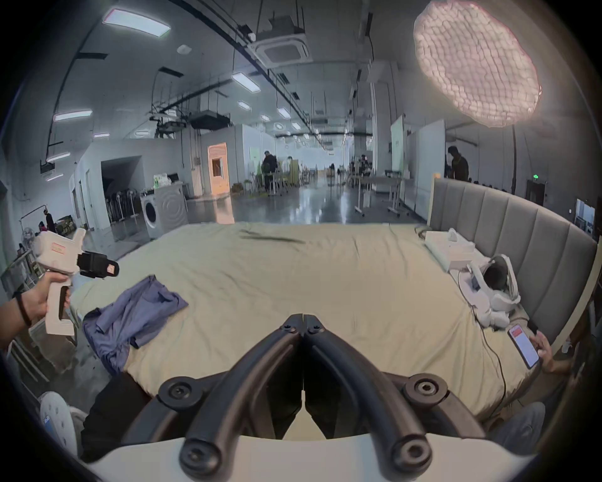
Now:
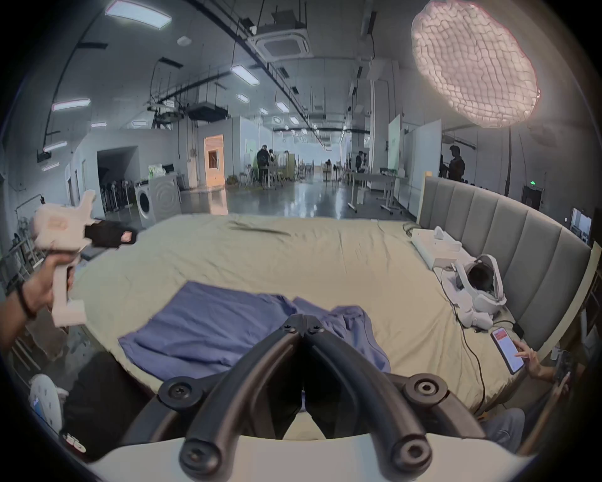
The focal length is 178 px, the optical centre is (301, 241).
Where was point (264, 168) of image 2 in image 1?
[268, 175]
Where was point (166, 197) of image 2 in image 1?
[173, 207]
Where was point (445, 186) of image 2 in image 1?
[455, 187]
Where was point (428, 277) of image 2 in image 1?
[445, 280]
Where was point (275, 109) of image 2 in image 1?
[276, 116]
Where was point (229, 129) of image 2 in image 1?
[232, 136]
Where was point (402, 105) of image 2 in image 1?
[403, 106]
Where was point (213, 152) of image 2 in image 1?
[217, 161]
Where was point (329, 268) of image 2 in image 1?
[348, 275]
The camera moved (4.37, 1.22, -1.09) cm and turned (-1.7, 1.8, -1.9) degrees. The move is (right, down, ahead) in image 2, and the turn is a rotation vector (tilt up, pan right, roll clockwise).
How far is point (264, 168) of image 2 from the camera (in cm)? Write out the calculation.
Same point in image 1: (268, 175)
Lens distortion: small
Corrected for the turn = (268, 175) rotated by (1.7, -1.8, 1.9) degrees = (264, 167)
Parallax in y = 167 - 168 = -1 px, too small to triangulate
Depth by eye ≈ 595.3 cm
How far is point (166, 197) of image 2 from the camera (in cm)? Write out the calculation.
Same point in image 1: (173, 207)
Lens distortion: too large to triangulate
Depth by eye ≈ 221.0 cm
